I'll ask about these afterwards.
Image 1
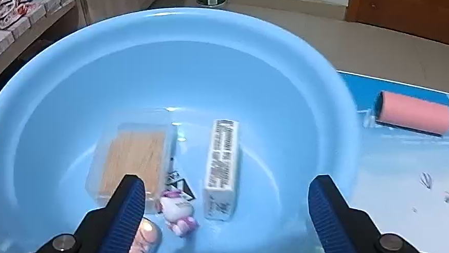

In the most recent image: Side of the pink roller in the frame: right.
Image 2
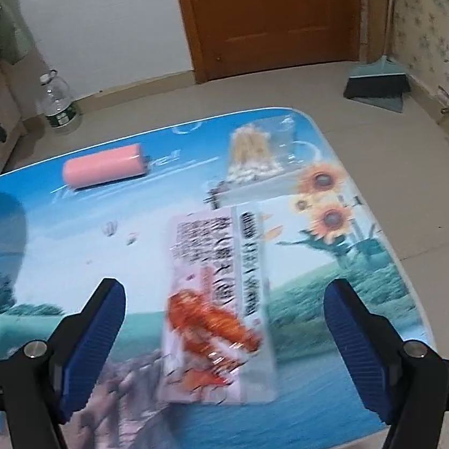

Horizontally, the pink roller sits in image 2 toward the left.
